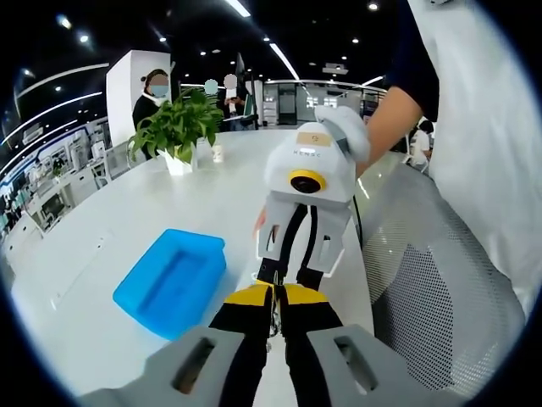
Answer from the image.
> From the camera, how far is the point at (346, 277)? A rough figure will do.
about 10 in
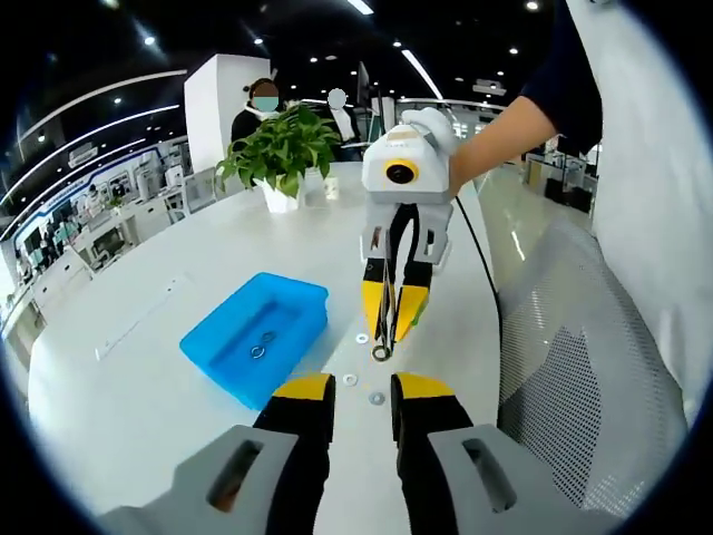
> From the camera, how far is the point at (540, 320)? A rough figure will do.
about 9 in
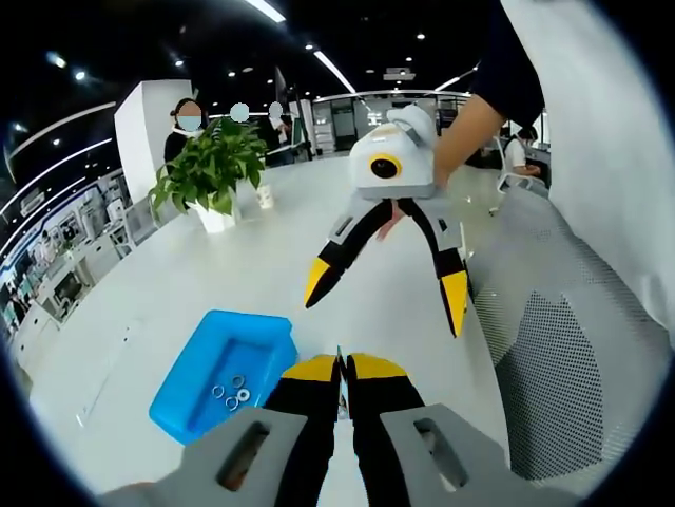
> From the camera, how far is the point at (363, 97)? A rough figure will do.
about 185 in
